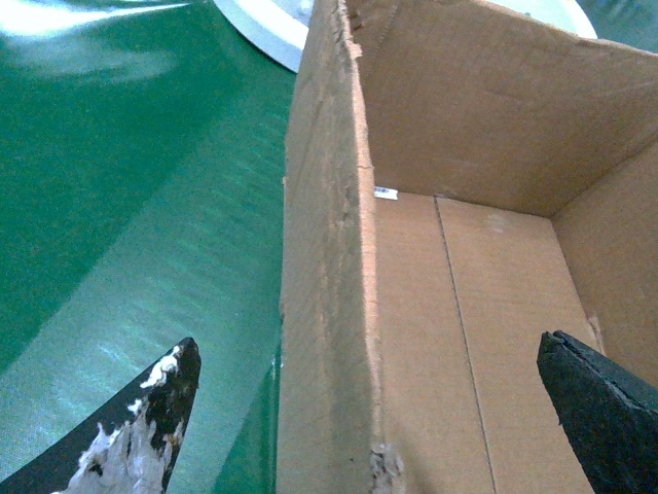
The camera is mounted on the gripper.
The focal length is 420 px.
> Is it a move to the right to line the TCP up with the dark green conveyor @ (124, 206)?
No
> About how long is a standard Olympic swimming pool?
A standard Olympic swimming pool is 50 metres long.
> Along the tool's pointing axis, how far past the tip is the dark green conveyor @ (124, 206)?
244 mm
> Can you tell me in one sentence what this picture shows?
An open, empty-looking cardboard box sits on a smooth green surface, with two dark gripper fingers reaching in from the bottom of the view.
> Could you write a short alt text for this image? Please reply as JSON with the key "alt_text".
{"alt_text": "Close view into an open brown cardboard box on a green surface, with dark gripper fingertips at the lower edges"}
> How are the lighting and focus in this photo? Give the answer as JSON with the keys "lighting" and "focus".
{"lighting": "bright enough to see clearly, with pale reflections on the green surface", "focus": "somewhat soft, with the nearest part of the cardboard rim blurry"}
